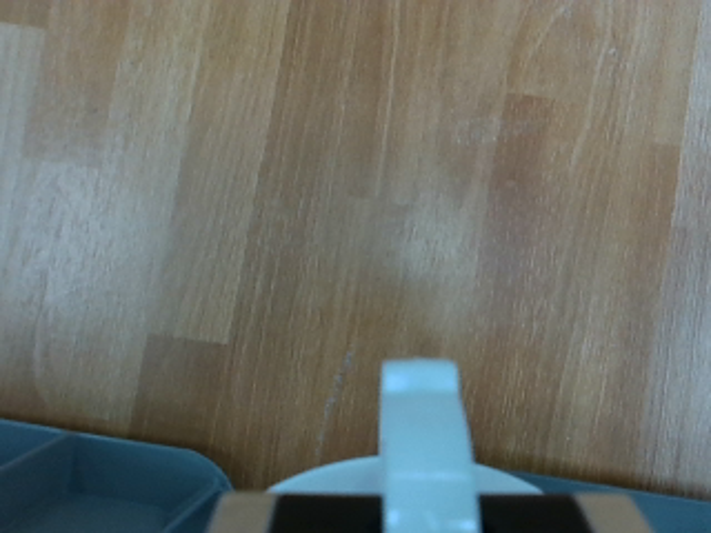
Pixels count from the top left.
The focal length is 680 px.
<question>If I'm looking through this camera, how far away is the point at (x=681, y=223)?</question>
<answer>244 mm</answer>
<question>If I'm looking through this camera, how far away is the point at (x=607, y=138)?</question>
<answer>244 mm</answer>
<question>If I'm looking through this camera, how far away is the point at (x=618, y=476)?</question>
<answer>238 mm</answer>
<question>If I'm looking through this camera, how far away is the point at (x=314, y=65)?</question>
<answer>241 mm</answer>
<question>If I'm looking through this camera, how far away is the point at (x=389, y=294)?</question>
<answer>238 mm</answer>
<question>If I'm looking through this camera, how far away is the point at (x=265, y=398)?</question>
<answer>234 mm</answer>
